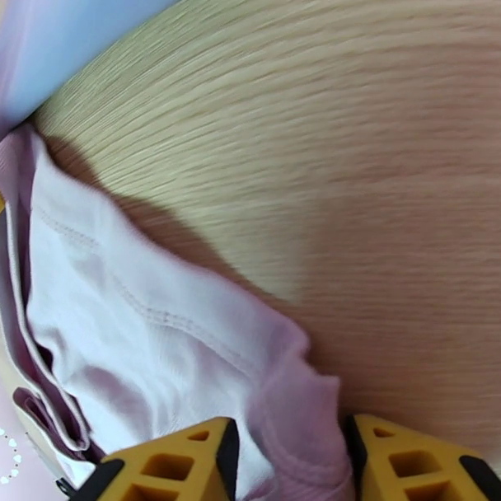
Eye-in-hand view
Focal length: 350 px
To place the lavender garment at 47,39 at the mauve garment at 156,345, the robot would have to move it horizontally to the right in the image.
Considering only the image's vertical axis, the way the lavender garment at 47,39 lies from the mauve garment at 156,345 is up.
